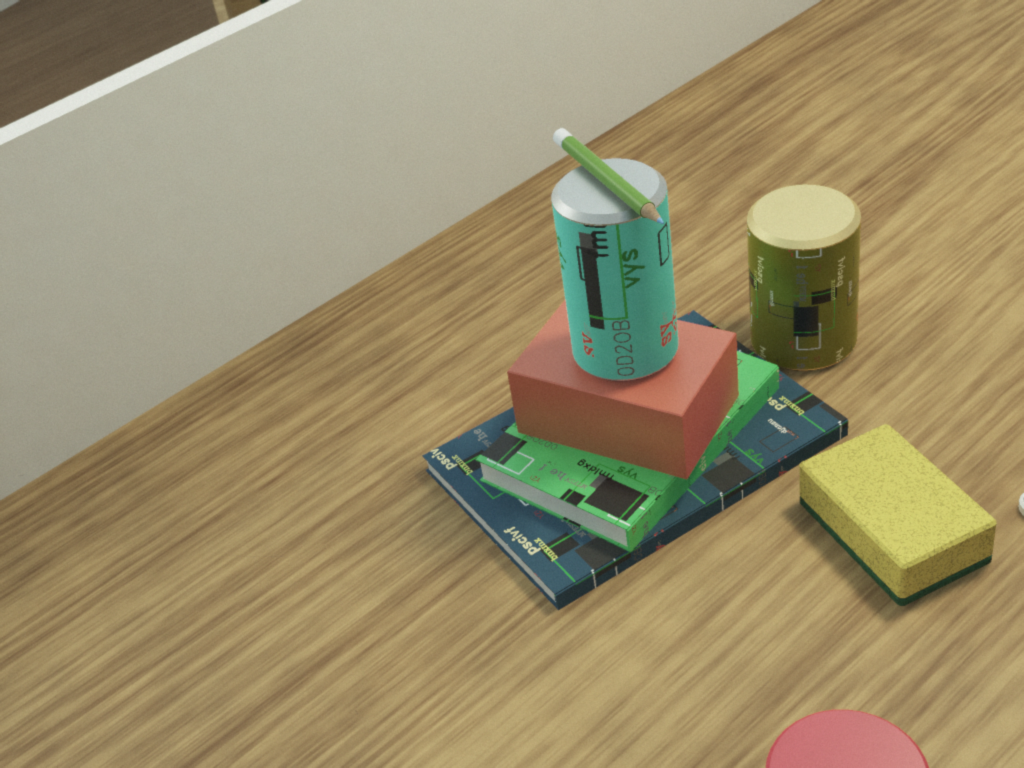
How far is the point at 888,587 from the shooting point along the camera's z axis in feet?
2.609

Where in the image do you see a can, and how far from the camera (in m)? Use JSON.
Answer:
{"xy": [616, 273], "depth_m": 0.784}

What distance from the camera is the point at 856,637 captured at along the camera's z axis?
779mm

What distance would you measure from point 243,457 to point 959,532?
18.94 inches

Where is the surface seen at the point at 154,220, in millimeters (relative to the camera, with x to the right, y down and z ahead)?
(-249, -114, 960)

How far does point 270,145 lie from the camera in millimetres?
1000

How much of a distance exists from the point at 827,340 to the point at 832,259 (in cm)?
6.7

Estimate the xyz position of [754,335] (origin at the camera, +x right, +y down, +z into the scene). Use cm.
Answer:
(17.0, -3.4, 96.6)

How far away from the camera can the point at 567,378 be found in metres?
0.850

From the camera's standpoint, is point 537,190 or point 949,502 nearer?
point 949,502

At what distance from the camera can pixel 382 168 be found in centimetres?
108.1

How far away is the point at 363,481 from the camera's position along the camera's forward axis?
93.3 centimetres

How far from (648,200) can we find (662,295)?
0.076 metres

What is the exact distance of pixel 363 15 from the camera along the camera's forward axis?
100.8 centimetres

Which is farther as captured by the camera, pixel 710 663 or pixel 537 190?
pixel 537 190

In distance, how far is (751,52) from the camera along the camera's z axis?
131.8 centimetres

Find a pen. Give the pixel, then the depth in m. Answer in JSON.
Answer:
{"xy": [607, 175], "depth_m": 0.776}

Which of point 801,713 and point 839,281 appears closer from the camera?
point 801,713

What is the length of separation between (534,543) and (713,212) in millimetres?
391
